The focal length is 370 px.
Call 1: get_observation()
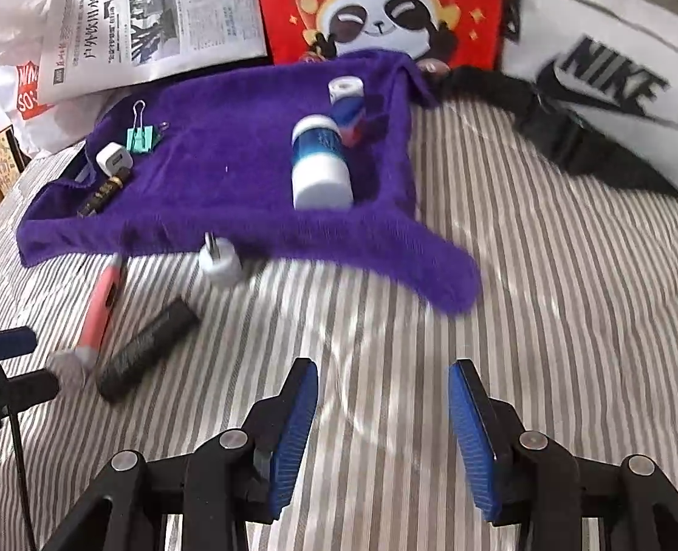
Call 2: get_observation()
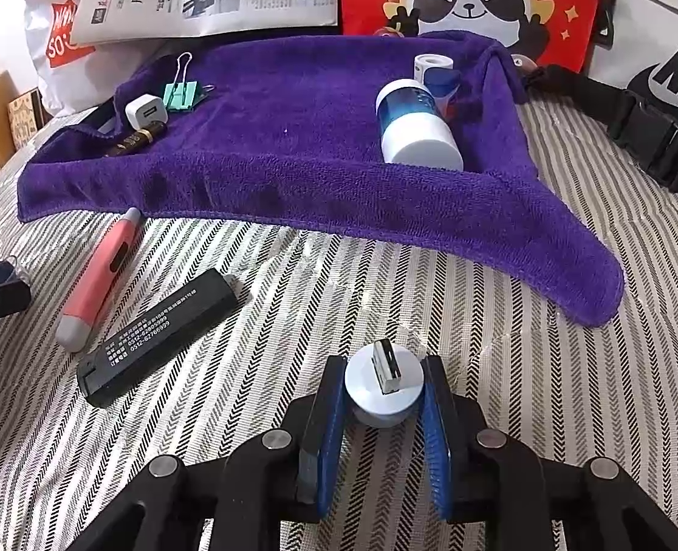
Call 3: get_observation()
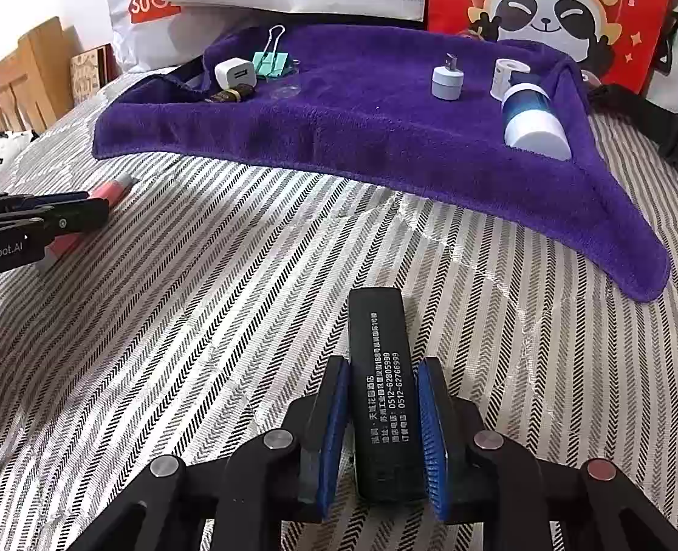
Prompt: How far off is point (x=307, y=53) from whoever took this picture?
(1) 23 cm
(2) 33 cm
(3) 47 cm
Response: 2

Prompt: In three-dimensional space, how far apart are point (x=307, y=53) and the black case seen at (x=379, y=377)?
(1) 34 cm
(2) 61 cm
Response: 1

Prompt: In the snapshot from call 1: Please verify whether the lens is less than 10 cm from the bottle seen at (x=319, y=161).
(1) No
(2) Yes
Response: 1

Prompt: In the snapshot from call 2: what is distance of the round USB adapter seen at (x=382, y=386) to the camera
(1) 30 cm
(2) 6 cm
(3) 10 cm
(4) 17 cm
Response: 3

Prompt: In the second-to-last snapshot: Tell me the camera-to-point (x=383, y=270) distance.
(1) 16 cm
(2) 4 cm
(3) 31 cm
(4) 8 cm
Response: 1

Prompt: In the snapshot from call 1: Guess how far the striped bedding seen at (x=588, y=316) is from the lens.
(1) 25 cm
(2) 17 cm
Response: 2

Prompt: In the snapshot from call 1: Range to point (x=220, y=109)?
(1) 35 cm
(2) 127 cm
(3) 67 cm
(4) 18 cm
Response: 1

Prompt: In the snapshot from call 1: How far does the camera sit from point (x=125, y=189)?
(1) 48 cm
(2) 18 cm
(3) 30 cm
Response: 3

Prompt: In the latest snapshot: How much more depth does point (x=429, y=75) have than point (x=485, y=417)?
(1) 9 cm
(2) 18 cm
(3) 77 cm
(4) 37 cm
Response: 2

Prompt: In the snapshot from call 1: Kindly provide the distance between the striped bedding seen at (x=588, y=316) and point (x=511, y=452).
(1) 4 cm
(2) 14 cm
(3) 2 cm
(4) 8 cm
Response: 2

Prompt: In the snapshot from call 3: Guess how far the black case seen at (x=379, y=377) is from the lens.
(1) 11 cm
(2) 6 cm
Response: 1

